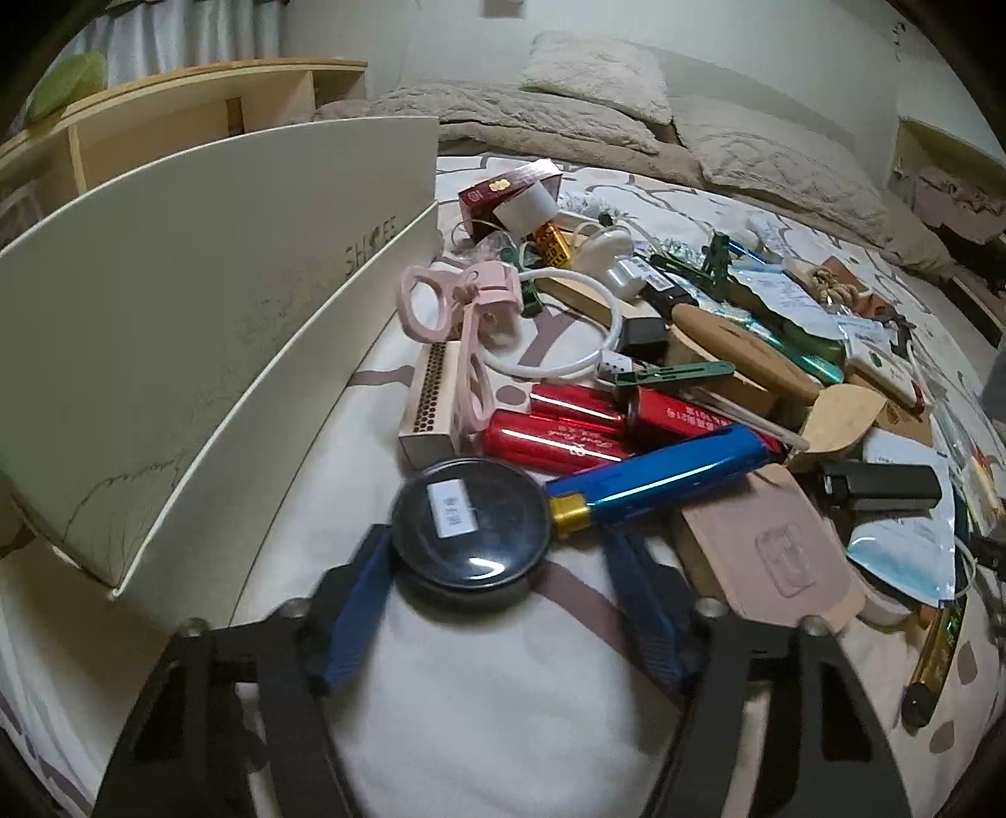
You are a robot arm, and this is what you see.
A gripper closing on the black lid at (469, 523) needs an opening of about 4.6 cm.
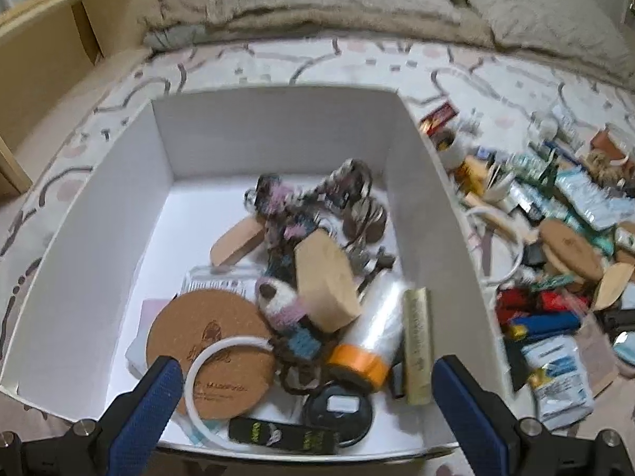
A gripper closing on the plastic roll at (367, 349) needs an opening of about 3.6 cm.
